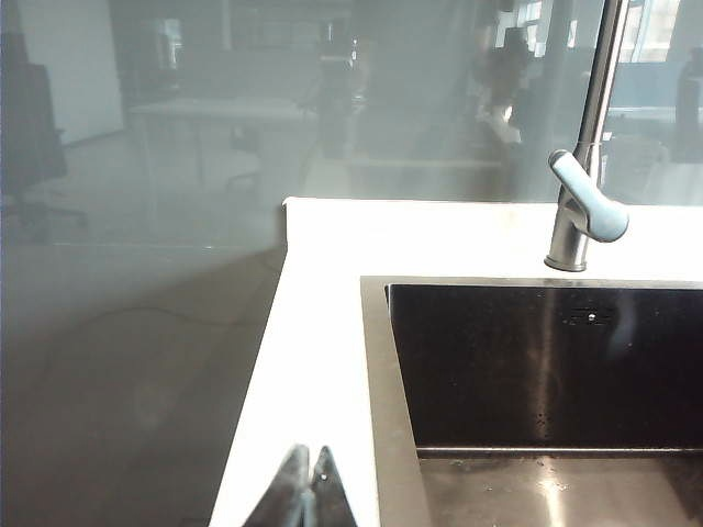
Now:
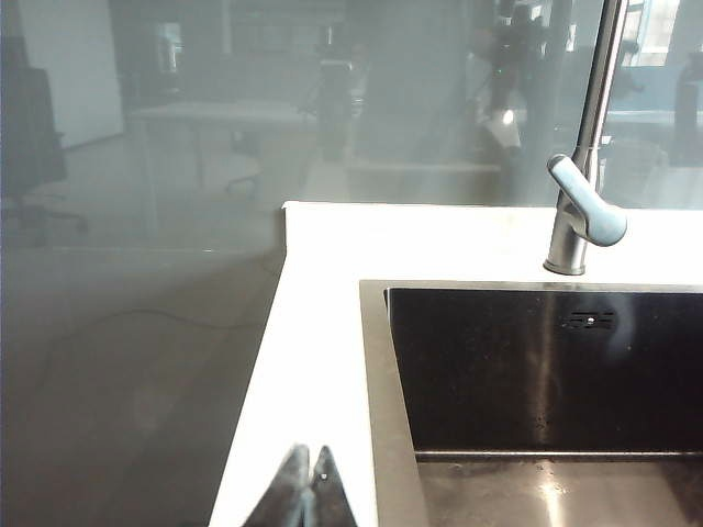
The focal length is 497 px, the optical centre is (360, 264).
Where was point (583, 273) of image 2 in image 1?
[584, 270]
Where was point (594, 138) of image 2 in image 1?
[596, 134]
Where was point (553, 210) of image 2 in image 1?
[554, 206]
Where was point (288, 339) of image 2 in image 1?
[289, 336]
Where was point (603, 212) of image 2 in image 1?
[605, 208]
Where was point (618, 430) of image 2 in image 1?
[619, 427]
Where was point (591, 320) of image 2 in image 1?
[592, 316]
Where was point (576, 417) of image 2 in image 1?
[576, 414]
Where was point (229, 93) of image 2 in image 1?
[229, 90]
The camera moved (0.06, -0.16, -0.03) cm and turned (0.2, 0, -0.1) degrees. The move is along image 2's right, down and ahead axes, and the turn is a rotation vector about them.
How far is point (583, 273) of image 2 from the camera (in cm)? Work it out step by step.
Same point in image 1: (584, 270)
Lens distortion: small
Corrected for the turn = (584, 270) rotated by (-0.2, 0, 0.1) degrees = (584, 272)
Shift in x = 584 - 583 = 1 px, too small to triangulate
Depth by eye ≈ 58.1 cm
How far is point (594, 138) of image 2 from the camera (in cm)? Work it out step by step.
Same point in image 1: (596, 134)
Lens distortion: small
Corrected for the turn = (596, 134) rotated by (-0.2, 0, 0.1) degrees = (596, 136)
Shift in x = 596 - 594 = 2 px, too small to triangulate
Depth by eye ≈ 52.6 cm
